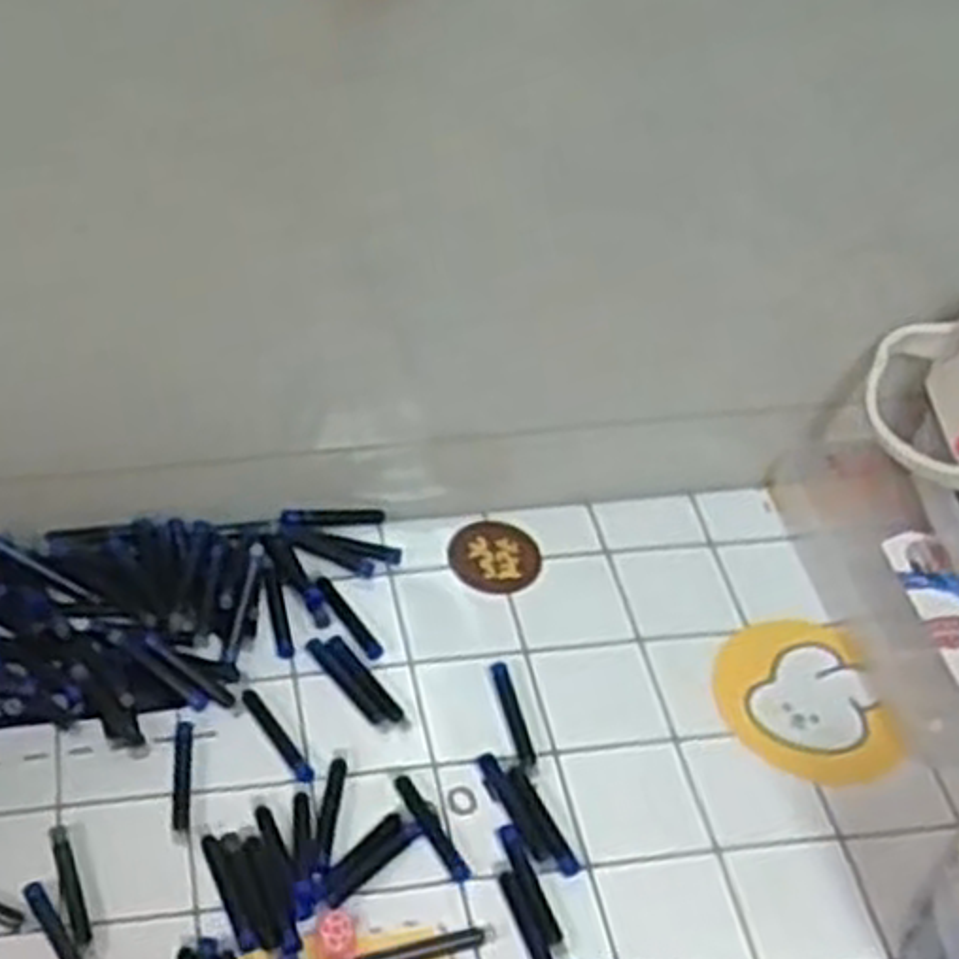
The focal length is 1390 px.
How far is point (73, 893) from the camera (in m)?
0.50
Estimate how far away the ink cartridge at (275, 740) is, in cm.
54.7
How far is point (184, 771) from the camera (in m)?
0.55
